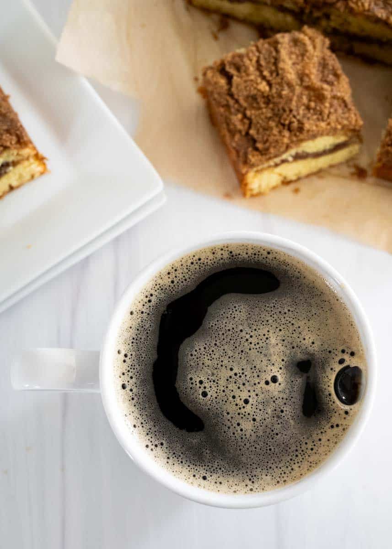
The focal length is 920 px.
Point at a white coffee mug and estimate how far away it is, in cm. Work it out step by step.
Location: (101, 374)
Opposite edges: (13, 379), (373, 368)
Span in pixels = sqrt((373 - 13)^2 + (379 - 368)^2) = 360 px
True span: about 11.7 cm
Depth = focal length * true span / span in pixels = 920 * 11.7 / 360 = 29.9 cm
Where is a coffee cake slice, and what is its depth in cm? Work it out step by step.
Location: (281, 110)
Opposite edges: (271, 37), (295, 179)
Span in pixels = sqrt((295 - 271)^2 + (179 - 37)^2) = 144 px
True span: about 5.8 cm
Depth = focal length * true span / span in pixels = 920 * 5.8 / 144 = 37.1 cm
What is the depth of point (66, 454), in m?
0.36
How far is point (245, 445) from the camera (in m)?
0.30
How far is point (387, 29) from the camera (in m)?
0.39
